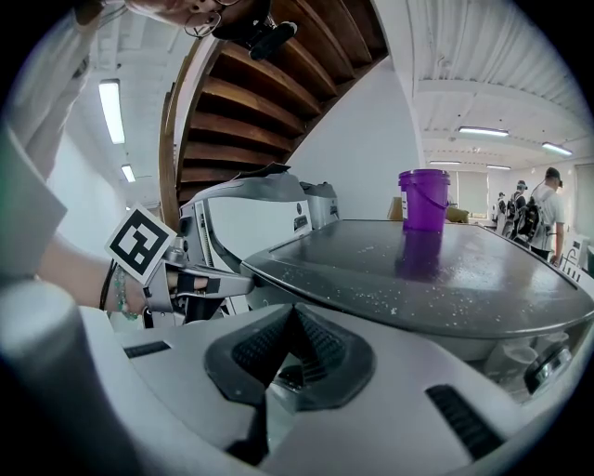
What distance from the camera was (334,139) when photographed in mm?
1363

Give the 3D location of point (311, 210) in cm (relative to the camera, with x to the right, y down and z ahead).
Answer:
(10.7, -19.6, 113.6)

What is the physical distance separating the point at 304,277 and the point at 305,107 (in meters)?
1.691

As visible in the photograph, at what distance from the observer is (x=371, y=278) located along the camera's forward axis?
153 mm

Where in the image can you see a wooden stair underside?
(251, 103)

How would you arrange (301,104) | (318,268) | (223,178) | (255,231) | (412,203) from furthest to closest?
(223,178) → (301,104) → (255,231) → (412,203) → (318,268)

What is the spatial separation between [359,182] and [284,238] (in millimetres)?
1246

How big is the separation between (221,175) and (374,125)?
173.2 cm

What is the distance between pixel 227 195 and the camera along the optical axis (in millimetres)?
472

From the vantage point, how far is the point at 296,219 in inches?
24.12

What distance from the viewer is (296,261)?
206mm

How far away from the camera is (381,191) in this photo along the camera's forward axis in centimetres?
130.3

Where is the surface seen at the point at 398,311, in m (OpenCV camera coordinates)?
(0.089, 0.069, 0.099)

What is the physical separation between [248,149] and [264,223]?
4.421ft

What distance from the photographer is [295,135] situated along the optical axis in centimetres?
150.6

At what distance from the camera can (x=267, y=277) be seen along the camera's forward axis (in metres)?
0.174

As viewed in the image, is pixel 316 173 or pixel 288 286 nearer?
pixel 288 286

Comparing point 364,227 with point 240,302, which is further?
point 240,302

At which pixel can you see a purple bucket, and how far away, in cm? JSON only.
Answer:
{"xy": [424, 197], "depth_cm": 31.3}
